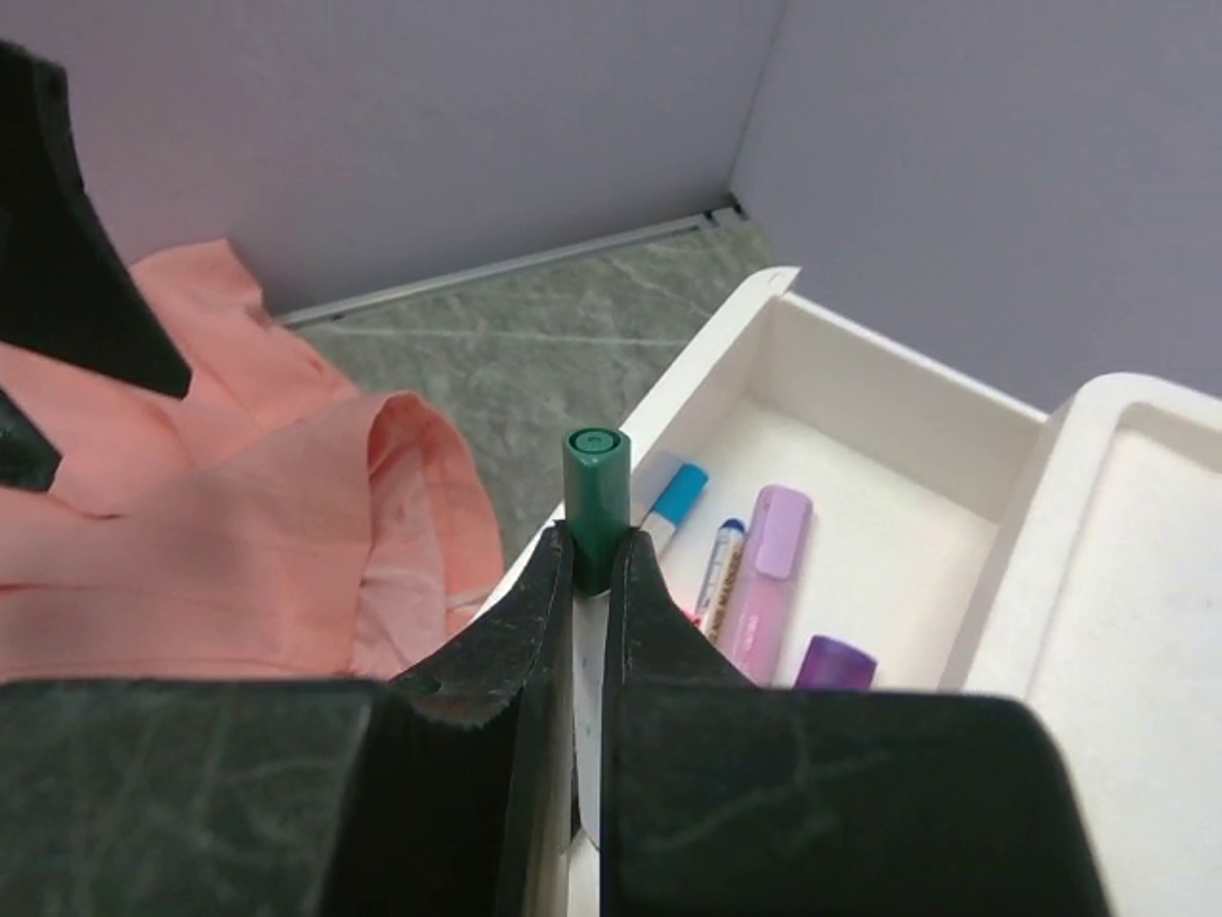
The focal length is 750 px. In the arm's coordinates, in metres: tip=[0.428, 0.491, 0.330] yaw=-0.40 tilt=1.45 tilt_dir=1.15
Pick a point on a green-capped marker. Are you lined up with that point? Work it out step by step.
Green-capped marker: at (596, 478)
Spot straight below the gripper: (599, 547)
Error right in the image ≈ -0.002 m
Error up in the image ≈ 0.000 m
Image right, in the arm's axes = (cos(yaw), sin(yaw)) = (cos(-0.40), sin(-0.40)) = (0.921, -0.389)
Image up, in the arm's axes = (-sin(yaw), cos(yaw)) = (0.389, 0.921)
Move = error right × image right + error up × image up = -0.002 × (0.921, -0.389) + 0.000 × (0.389, 0.921) = (-0.002, 0.001) m
Goal = tip + move = (0.428, 0.491) + (-0.002, 0.001) = (0.426, 0.492) m
Distance to move = √((-0.002)² + 0.001²) = 0.002 m
Lined up (within 0.02 m)? 0.002 < 0.02, so yes
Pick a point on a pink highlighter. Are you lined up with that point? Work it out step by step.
Pink highlighter: at (768, 554)
Spot straight below the gripper: (599, 547)
Error right in the image ≈ 0.075 m
Error up in the image ≈ 0.063 m
Image right, in the arm's axes = (cos(yaw), sin(yaw)) = (cos(-0.40), sin(-0.40)) = (0.921, -0.389)
Image up, in the arm's axes = (-sin(yaw), cos(yaw)) = (0.389, 0.921)
Move = error right × image right + error up × image up = 0.075 × (0.921, -0.389) + 0.063 × (0.389, 0.921) = (0.094, 0.029) m
Goal = tip + move = (0.428, 0.491) + (0.094, 0.029) = (0.522, 0.520) m
Distance to move = √(0.094² + 0.029²) = 0.098 m
Lined up (within 0.02 m)? 0.098 ≥ 0.02, so no
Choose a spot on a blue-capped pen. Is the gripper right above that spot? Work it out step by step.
Blue-capped pen: at (673, 493)
Spot straight below the gripper: (599, 547)
Error right in the image ≈ 0.039 m
Error up in the image ≈ 0.091 m
Image right, in the arm's axes = (cos(yaw), sin(yaw)) = (cos(-0.40), sin(-0.40)) = (0.921, -0.389)
Image up, in the arm's axes = (-sin(yaw), cos(yaw)) = (0.389, 0.921)
Move = error right × image right + error up × image up = 0.039 × (0.921, -0.389) + 0.091 × (0.389, 0.921) = (0.071, 0.069) m
Goal = tip + move = (0.428, 0.491) + (0.071, 0.069) = (0.499, 0.560) m
Distance to move = √(0.071² + 0.069²) = 0.099 m
Lined up (within 0.02 m)? 0.099 ≥ 0.02, so no
